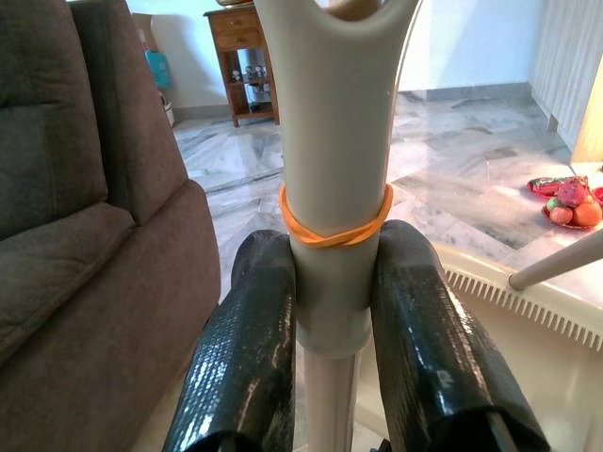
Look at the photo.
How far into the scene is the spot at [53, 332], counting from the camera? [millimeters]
Around 563 millimeters
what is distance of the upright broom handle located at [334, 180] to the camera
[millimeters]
Around 69 millimeters
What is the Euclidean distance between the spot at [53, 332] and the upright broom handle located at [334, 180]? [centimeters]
Around 64.1 centimeters
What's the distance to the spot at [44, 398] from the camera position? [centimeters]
Around 54.8 centimeters
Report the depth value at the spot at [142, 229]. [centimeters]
Around 77.2 centimeters
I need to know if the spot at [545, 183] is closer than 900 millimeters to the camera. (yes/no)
No
